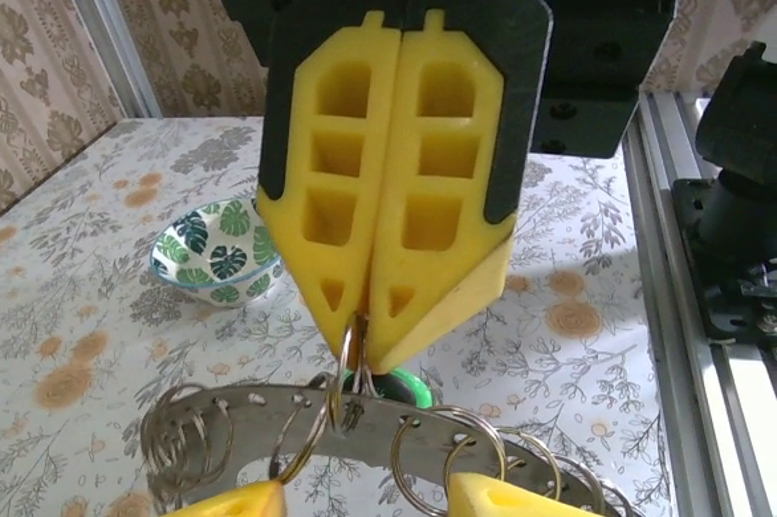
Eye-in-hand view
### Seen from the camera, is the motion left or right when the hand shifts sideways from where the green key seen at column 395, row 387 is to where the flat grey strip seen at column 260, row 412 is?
Left.

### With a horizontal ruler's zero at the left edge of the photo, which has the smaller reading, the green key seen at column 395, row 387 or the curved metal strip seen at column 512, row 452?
The green key.

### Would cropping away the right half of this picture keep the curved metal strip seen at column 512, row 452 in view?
No.

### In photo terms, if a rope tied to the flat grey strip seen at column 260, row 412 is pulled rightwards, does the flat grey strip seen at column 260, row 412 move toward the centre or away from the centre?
Toward the centre.

